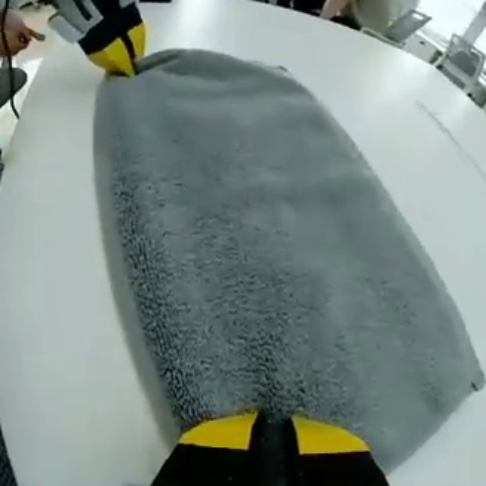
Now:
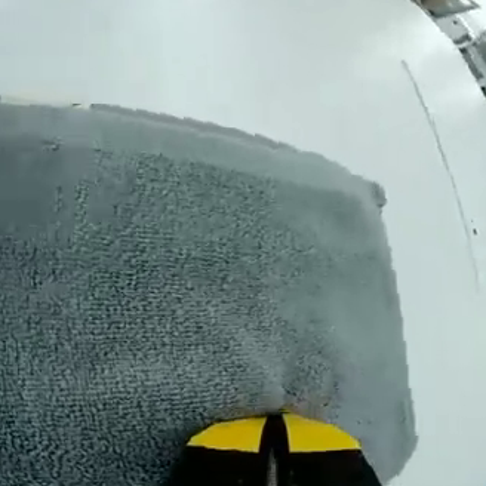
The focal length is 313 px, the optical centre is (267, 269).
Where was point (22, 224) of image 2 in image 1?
[338, 186]
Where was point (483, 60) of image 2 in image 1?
[460, 69]
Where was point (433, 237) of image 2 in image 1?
[481, 203]
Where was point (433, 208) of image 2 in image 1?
[475, 187]
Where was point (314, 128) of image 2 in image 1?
[404, 152]
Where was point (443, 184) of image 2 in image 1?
[475, 173]
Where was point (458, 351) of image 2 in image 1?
out of view
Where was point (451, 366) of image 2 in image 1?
out of view
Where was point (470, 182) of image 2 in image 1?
out of view
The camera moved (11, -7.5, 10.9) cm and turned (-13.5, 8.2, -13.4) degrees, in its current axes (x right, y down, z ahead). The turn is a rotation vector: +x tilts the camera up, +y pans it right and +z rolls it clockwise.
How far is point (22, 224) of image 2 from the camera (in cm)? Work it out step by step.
In image 1: (338, 186)
Lens distortion: too large to triangulate
Depth ≈ 7.4 cm
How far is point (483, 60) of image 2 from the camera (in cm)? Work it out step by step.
In image 1: (460, 69)
Lens distortion: too large to triangulate
Depth ≈ 161.8 cm
